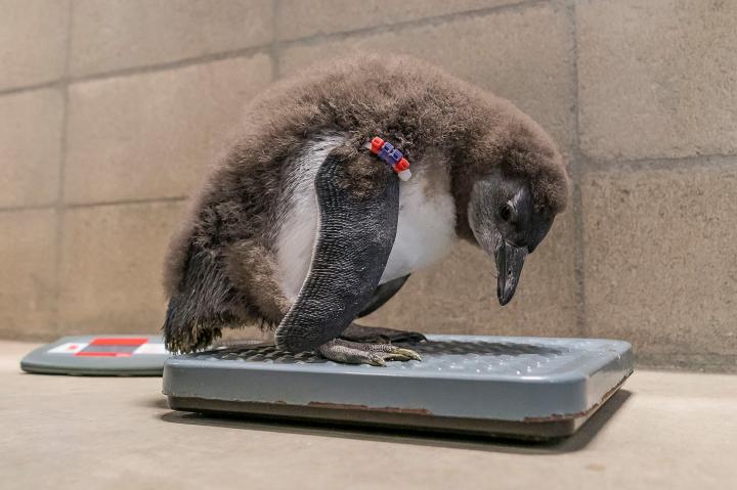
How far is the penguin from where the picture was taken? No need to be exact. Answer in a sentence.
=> The penguin sits about 75 cm away.
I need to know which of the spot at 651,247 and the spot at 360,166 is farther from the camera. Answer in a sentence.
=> I think the spot at 651,247.
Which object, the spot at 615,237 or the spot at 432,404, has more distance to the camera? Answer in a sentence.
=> It's the spot at 615,237.
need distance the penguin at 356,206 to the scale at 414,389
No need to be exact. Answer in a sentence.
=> It comes to 15 cm.
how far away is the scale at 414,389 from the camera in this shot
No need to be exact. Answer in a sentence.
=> It's about 68 cm away.
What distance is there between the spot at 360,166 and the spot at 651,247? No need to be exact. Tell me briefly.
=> About 44 cm.
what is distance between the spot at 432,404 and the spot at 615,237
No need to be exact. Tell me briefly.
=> About 46 cm, straight-line.
